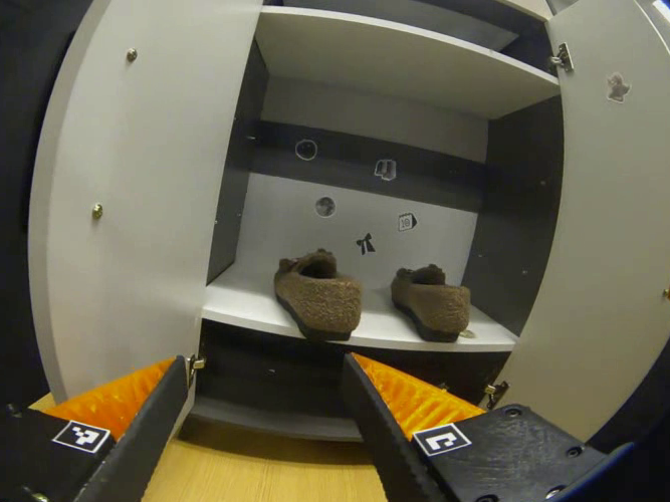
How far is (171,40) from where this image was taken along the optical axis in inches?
5.13

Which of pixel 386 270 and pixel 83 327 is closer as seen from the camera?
pixel 83 327

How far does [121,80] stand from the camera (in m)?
0.10

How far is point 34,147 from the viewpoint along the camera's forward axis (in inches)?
13.82

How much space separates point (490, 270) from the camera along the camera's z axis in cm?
53.5

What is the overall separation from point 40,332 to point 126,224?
0.277 ft

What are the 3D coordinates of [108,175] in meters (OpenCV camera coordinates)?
(-0.107, -0.040, 0.121)

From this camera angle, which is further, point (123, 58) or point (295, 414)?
point (295, 414)

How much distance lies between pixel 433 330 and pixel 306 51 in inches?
18.51

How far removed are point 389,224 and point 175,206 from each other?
0.44 meters

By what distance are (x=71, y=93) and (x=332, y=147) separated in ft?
1.64

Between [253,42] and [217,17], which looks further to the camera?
[253,42]

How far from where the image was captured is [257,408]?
0.53m

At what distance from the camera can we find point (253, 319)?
1.226 ft

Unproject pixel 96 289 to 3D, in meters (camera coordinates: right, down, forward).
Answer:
(-0.120, 0.026, 0.131)

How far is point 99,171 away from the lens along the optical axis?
11.3 cm

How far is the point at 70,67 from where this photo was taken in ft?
0.23

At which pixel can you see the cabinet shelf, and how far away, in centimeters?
(248, 308), 40.0 centimeters
